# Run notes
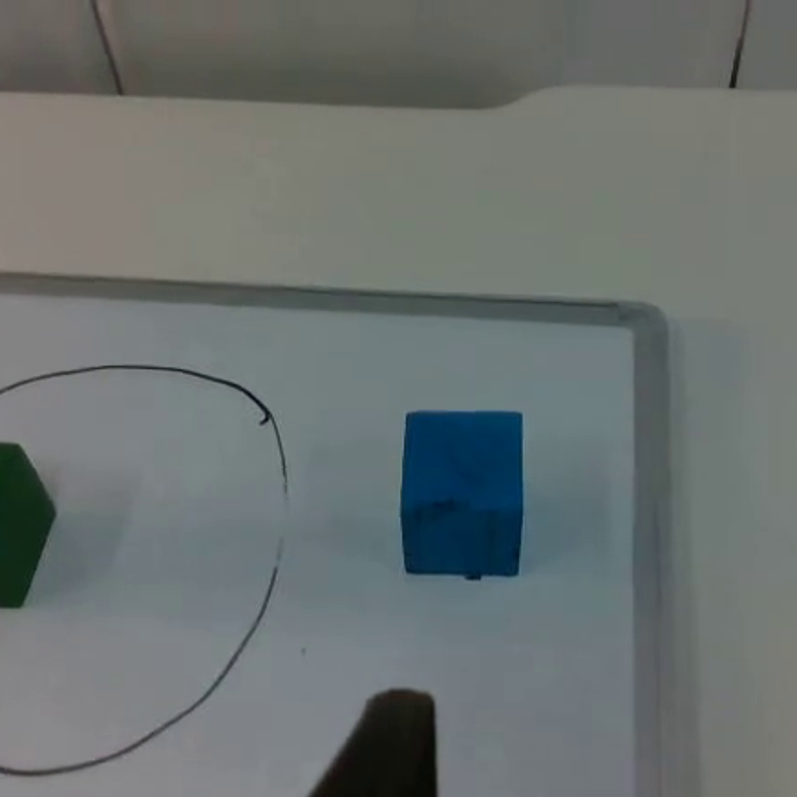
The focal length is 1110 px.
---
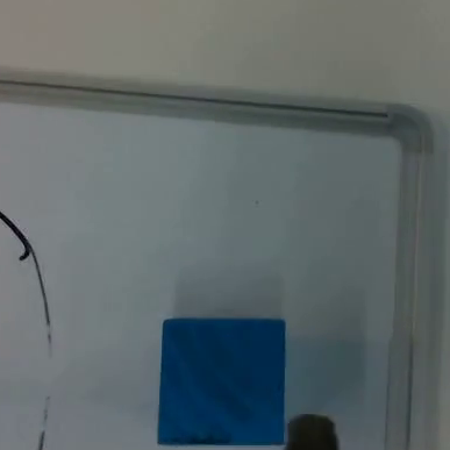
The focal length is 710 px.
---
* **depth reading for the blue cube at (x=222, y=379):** 10.9 inches
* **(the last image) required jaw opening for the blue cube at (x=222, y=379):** 1.9 inches
